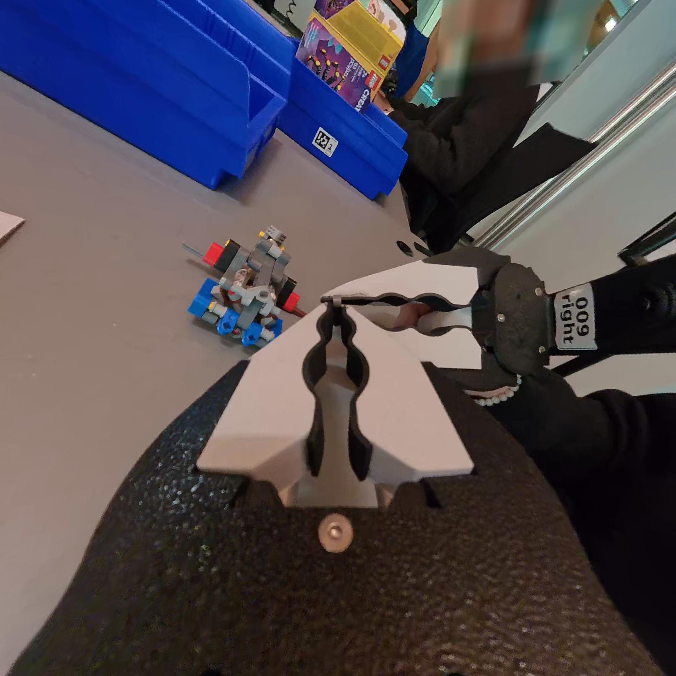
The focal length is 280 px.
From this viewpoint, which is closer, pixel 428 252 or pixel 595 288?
pixel 595 288

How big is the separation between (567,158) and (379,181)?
0.704 m

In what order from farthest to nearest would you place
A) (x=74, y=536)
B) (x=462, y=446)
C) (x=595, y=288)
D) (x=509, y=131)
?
(x=509, y=131) > (x=595, y=288) > (x=74, y=536) > (x=462, y=446)

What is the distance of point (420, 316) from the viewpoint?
22.5 cm

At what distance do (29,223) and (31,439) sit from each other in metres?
0.125

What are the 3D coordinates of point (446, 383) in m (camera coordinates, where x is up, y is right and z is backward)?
(-0.014, 0.034, -0.088)

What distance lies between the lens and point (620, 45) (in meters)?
2.524

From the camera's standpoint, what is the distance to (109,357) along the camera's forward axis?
5.68 inches

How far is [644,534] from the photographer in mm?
211

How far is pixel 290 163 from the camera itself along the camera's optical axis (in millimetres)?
391

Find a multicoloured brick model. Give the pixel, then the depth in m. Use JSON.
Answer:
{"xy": [245, 289], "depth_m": 0.170}

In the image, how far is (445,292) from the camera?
17.3 centimetres

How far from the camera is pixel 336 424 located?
0.642ft

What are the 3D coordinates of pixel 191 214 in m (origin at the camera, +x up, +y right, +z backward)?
(0.102, -0.121, -0.233)

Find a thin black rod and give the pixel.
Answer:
(353, 300)

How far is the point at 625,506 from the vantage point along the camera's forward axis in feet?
0.761

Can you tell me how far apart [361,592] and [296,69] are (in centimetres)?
62.1

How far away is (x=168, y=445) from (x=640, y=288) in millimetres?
211
